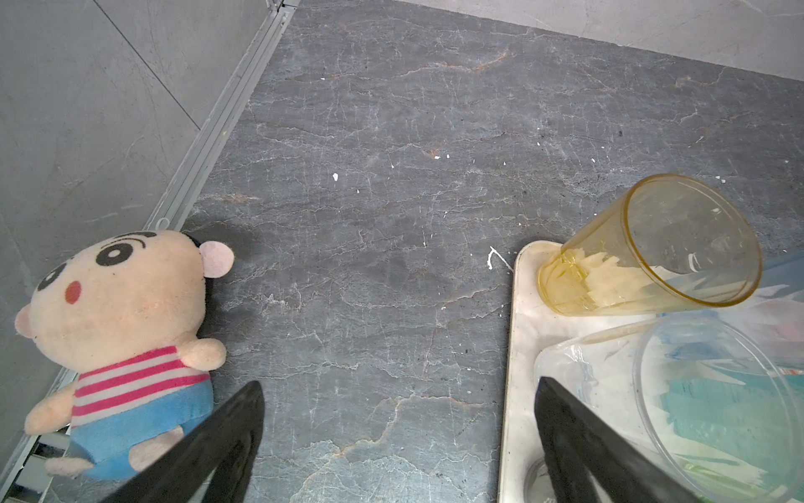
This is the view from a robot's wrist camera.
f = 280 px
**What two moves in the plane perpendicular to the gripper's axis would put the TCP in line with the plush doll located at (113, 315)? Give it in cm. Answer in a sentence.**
The gripper should go 20.3 cm to the left and 4.5 cm down.

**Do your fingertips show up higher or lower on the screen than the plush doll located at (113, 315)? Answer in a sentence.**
The fingertips are lower in the photo.

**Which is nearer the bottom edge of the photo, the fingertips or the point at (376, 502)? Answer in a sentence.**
The point at (376, 502) is nearer the bottom of the photo than the fingertips.

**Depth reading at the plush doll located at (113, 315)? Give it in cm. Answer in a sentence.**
That's 19.8 cm.

